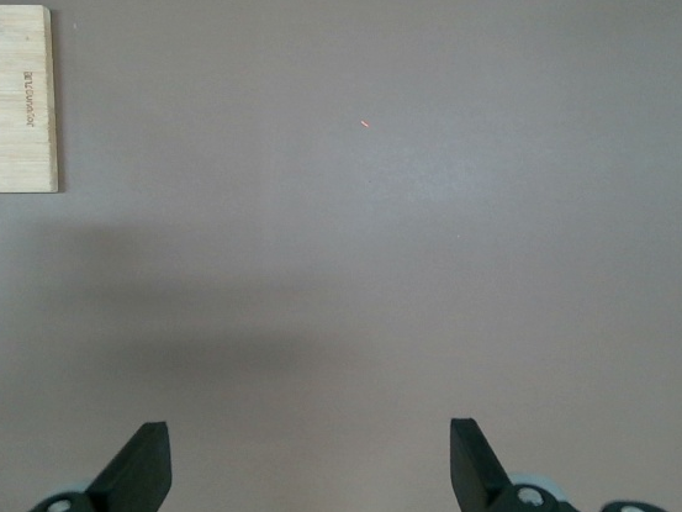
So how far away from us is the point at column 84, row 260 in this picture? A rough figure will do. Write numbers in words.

Sixty-five centimetres.

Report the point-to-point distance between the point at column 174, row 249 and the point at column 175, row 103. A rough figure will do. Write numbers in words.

Twenty centimetres.

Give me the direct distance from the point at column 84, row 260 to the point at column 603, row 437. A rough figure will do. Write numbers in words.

Seventy-six centimetres.

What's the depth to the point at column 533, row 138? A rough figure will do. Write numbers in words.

Sixty-three centimetres.

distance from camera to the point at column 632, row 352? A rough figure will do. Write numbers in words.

Sixty-six centimetres.

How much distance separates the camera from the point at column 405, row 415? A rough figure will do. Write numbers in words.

Sixty-seven centimetres.

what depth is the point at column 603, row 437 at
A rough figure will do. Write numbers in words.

Sixty-seven centimetres.

